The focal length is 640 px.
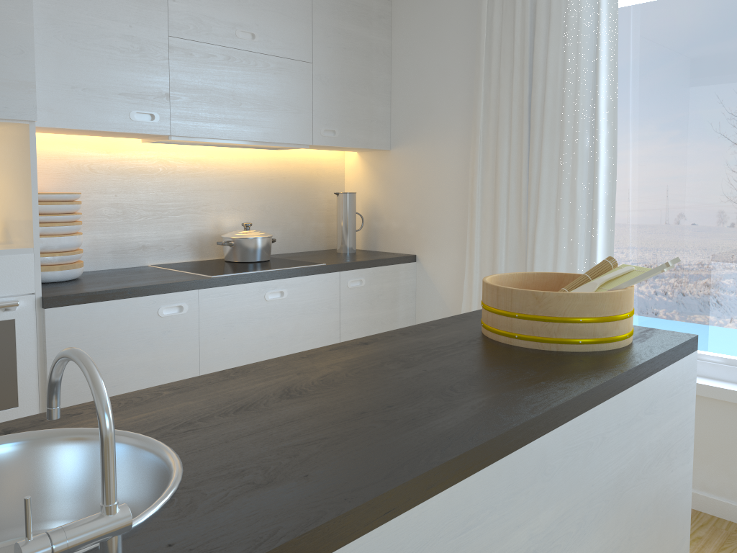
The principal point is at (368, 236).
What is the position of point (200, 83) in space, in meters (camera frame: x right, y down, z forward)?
(-0.74, -0.67, 2.81)

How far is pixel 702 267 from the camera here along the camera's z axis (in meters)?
2.67

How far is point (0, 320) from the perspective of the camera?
2.12 m

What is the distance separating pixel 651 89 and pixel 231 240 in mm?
2072

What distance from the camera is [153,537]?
68 cm

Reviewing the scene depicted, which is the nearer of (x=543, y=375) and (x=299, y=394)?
(x=299, y=394)

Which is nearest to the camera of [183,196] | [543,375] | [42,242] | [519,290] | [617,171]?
[543,375]

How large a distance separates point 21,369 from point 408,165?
86.8 inches

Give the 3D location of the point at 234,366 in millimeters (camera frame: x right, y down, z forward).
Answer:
(-585, 566, 2776)

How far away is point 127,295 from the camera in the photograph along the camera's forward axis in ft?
7.90

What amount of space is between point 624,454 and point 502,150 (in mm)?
1977

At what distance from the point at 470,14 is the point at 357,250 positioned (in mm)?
1479

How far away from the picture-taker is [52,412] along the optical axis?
27.0 inches

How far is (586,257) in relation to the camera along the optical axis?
286 centimetres

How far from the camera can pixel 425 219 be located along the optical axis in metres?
3.57

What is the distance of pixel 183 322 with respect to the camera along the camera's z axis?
8.49ft

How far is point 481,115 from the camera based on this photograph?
3.21 meters

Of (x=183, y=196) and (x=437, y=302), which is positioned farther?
(x=437, y=302)

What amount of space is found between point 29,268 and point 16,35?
772mm

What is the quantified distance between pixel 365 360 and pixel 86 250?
6.43ft

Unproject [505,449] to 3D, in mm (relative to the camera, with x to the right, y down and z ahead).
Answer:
(213, 331, 988)

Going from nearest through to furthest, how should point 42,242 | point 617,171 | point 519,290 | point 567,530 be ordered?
1. point 567,530
2. point 519,290
3. point 42,242
4. point 617,171

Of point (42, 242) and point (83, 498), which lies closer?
point (83, 498)
